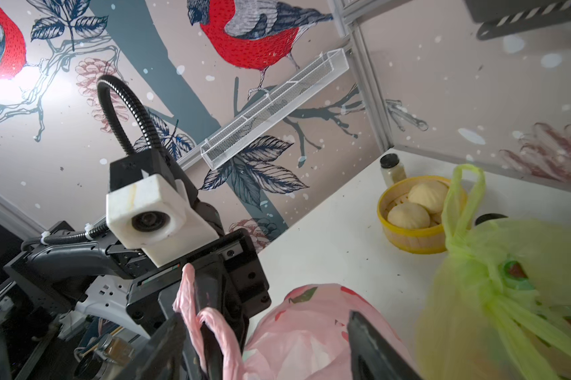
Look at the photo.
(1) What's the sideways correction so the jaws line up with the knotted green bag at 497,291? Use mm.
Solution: That's 232mm to the right.
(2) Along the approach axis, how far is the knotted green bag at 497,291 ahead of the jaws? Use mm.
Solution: 100mm.
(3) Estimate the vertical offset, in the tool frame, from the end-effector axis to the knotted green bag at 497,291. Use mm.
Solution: You'd move 93mm down.
